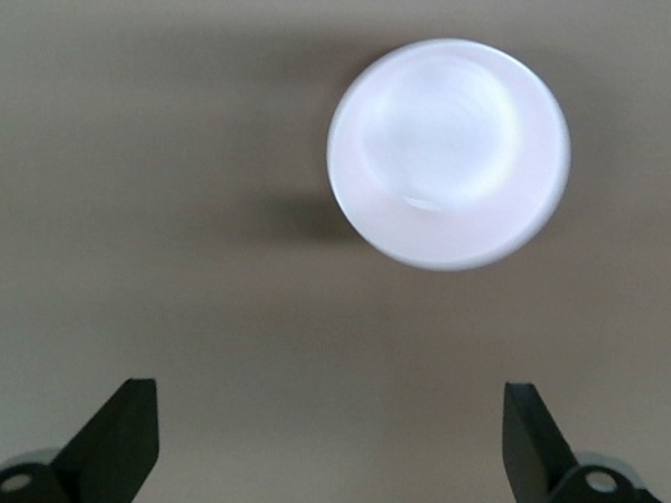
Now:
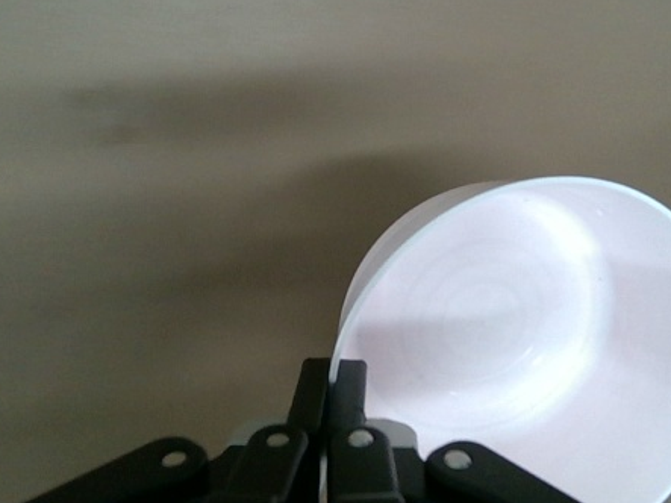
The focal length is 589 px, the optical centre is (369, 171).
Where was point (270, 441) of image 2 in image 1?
on the gripper
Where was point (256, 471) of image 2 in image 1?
on the gripper
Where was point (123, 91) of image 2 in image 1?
out of view
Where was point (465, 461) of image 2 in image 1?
on the gripper
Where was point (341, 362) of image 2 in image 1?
on the gripper
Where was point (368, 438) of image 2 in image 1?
on the gripper
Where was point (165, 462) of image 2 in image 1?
on the gripper
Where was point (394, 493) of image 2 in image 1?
on the gripper
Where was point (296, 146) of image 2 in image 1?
out of view
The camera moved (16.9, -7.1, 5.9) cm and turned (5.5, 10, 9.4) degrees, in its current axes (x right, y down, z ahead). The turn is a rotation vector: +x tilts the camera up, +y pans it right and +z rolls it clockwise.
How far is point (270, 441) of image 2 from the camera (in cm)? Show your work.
In image 1: it moves with the camera, so can't triangulate
Depth ≈ 11.6 cm
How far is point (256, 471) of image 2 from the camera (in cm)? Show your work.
In image 1: it moves with the camera, so can't triangulate
Depth ≈ 10.6 cm
